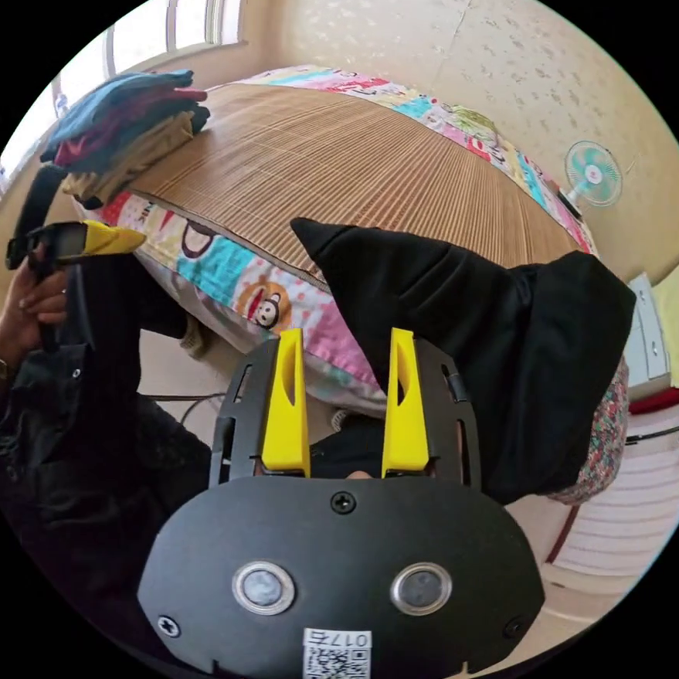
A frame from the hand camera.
Is the spot at pixel (440, 407) or the spot at pixel (286, 321) the nearer one?
A. the spot at pixel (286, 321)
B. the spot at pixel (440, 407)
B. the spot at pixel (440, 407)

Can you tell how far the spot at pixel (254, 375) is from the camera?
A. 9 cm
B. 15 cm
A. 9 cm

How far off is the spot at pixel (439, 209) from whoever took this picture?
A. 6 cm
B. 31 cm
C. 18 cm
D. 10 cm
B. 31 cm

Find the distance between the spot at pixel (206, 252) and the camera.
A. 23 cm
B. 38 cm
A. 23 cm

Give me the range from the camera to the spot at pixel (244, 186).
A. 43 cm
B. 26 cm
B. 26 cm

Could you tell me how far apart the spot at pixel (286, 321) and the spot at pixel (254, 375) really are?
A. 15 cm
B. 7 cm
A. 15 cm

Distance, the spot at pixel (206, 252) to the spot at pixel (244, 186)?
A. 46 cm
B. 30 cm
C. 20 cm
D. 13 cm
D. 13 cm

If I drew a straight line from the spot at pixel (439, 209) to the spot at pixel (180, 256), how long would it be?
A. 81 cm
B. 41 cm
B. 41 cm

